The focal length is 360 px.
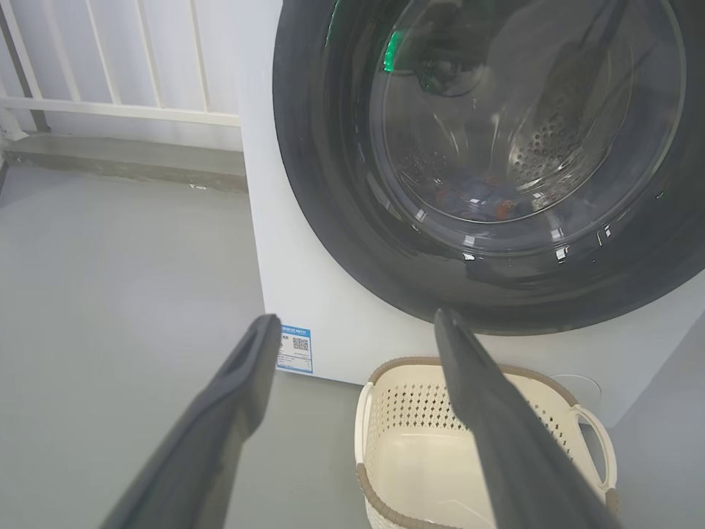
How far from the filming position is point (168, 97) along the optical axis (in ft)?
4.180

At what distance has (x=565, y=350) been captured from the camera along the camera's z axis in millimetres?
479

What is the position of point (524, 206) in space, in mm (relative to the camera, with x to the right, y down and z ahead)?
(204, -69, 420)

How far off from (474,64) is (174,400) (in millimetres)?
652

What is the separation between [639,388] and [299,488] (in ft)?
1.665

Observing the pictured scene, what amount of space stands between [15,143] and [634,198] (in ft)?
6.476

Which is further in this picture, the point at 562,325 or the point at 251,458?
the point at 251,458

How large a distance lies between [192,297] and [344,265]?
20.77 inches

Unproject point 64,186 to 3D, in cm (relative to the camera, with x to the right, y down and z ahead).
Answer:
(-107.2, -29.1, 137.0)

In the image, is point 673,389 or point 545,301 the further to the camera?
point 673,389

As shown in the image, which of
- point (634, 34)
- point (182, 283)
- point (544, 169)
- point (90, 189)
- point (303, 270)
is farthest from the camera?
point (90, 189)

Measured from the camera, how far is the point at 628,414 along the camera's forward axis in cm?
60.1

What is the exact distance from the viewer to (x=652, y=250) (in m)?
0.354

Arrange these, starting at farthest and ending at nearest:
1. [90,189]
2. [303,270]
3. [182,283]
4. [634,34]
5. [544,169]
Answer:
[90,189] → [182,283] → [303,270] → [544,169] → [634,34]

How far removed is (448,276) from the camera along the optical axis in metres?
0.435

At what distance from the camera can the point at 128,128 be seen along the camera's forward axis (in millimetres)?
1431

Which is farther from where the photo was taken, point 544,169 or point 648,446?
point 648,446

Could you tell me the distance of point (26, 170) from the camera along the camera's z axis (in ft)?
4.880

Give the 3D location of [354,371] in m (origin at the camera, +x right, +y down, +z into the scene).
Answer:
(0.004, 0.181, 0.601)

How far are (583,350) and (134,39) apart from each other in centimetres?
150.1

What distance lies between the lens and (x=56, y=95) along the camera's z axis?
1364 millimetres

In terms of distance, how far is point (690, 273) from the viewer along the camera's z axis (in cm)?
34.8

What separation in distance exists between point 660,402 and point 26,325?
1268mm
